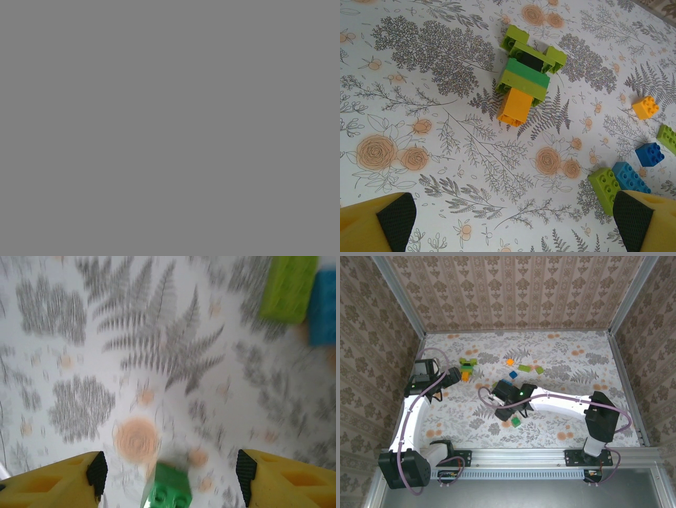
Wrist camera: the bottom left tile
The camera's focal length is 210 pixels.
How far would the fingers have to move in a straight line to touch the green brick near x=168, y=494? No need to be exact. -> The green brick near x=168, y=494 is 7 cm away.
